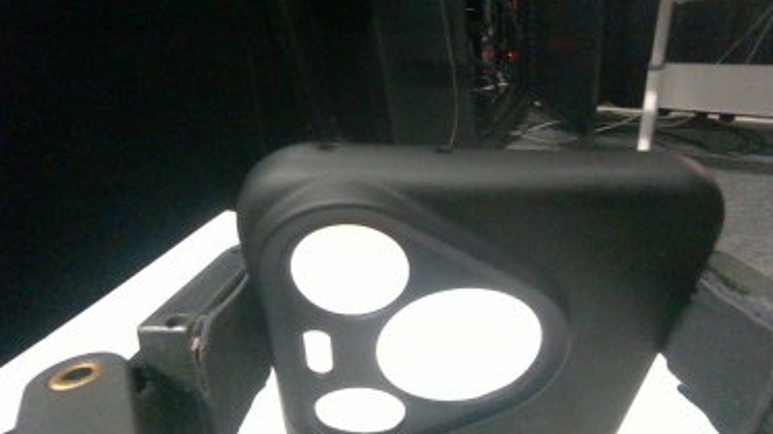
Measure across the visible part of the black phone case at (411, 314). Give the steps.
True size ≈ 7.2 cm
Opposite edges: (267, 314), (676, 314)
Apparent size = 676 − 267 = 409 px
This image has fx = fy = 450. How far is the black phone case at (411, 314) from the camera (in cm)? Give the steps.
Depth = focal length × true size / apparent size = 450 × 7.2 / 409 = 7.9 cm
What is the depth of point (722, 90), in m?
1.372
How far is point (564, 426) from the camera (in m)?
0.092
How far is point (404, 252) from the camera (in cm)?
7.0
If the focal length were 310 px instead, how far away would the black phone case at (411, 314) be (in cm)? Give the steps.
Depth = focal length × true size / apparent size = 310 × 7.2 / 409 = 5.5 cm
